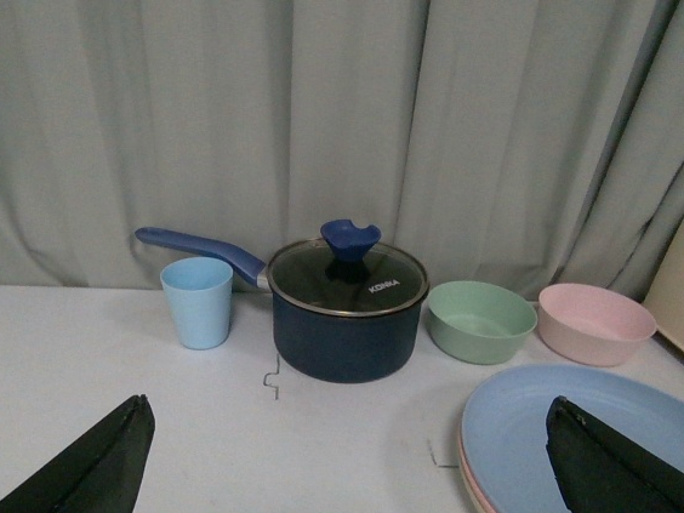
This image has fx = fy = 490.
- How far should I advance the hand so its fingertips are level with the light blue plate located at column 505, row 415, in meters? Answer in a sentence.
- Along the gripper's pointing direction, the light blue plate located at column 505, row 415 lies ahead of the fingertips by 0.250 m.
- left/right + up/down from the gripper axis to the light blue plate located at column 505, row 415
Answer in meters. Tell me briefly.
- You'd move 0.183 m to the right and 0.243 m down.
